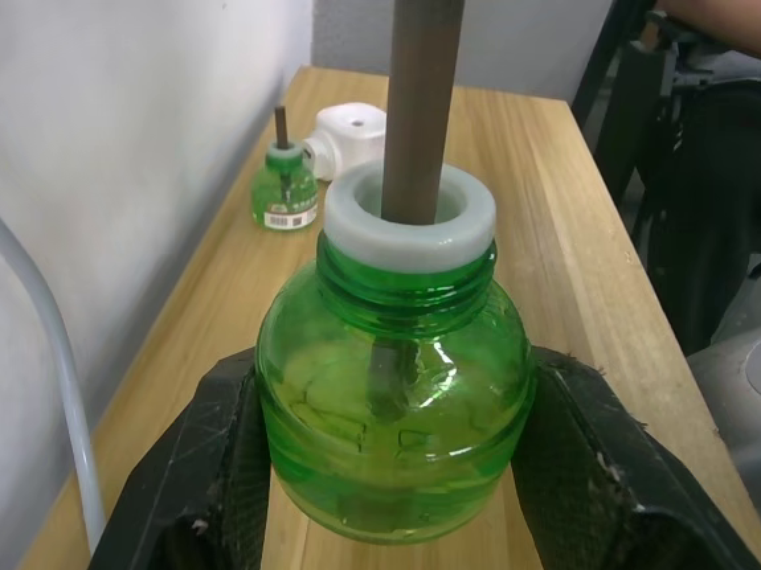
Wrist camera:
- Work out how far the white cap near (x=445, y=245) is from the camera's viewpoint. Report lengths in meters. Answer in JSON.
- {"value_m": 0.061}
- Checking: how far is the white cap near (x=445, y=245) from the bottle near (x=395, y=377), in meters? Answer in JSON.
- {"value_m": 0.019}
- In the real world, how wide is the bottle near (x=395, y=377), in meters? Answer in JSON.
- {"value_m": 0.040}
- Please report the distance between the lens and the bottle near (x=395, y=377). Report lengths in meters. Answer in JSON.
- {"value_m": 0.070}
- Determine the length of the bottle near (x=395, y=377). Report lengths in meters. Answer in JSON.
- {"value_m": 0.058}
